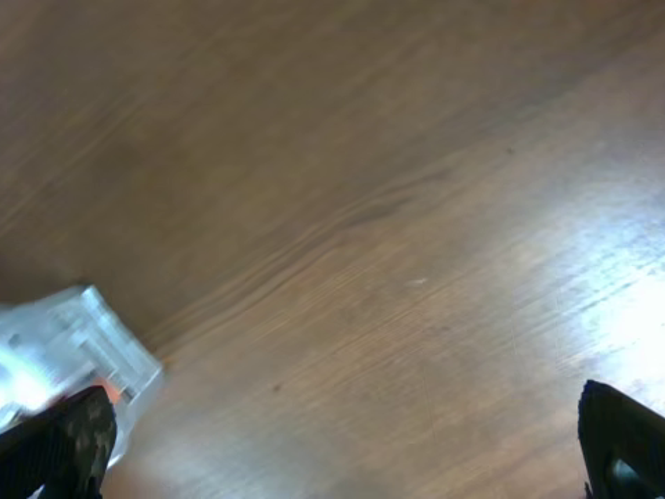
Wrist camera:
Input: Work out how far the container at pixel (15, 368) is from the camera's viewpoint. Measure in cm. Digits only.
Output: 28.8
